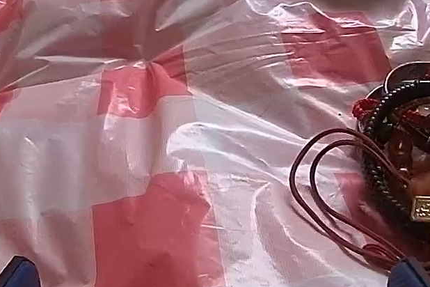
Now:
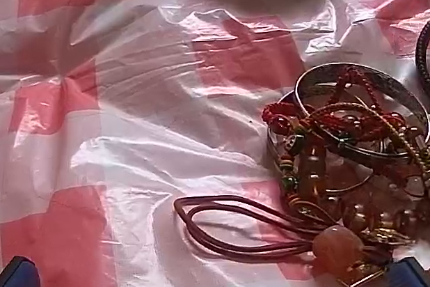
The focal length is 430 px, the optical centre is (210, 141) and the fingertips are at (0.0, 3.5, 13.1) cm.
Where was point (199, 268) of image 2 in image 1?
[301, 255]
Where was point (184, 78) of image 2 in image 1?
[274, 68]
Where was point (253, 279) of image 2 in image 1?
[351, 267]
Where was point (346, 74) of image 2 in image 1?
out of view
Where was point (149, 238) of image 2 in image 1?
[251, 224]
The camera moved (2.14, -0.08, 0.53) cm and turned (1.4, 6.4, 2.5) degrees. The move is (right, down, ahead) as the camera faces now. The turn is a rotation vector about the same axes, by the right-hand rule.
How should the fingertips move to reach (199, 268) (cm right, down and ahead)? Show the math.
Same point in image 1: (301, 255)
Lens distortion: too large to triangulate
Estimated depth ≈ 14.4 cm
Right of the camera ≈ -0.4 cm
Down from the camera ≈ 4.4 cm
Offset = (right, down, depth) - fingertips = (-0.4, 4.4, 14.4) - (0.0, 3.5, 13.1) = (-0.4, 0.9, 1.3) cm
Between the fingers? maybe
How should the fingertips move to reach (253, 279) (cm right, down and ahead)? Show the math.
Same point in image 1: (351, 267)
Lens distortion: too large to triangulate
Estimated depth ≈ 14.2 cm
Right of the camera ≈ 1.5 cm
Down from the camera ≈ 4.7 cm
Offset = (right, down, depth) - fingertips = (1.5, 4.7, 14.2) - (0.0, 3.5, 13.1) = (1.5, 1.2, 1.1) cm
Between the fingers? maybe
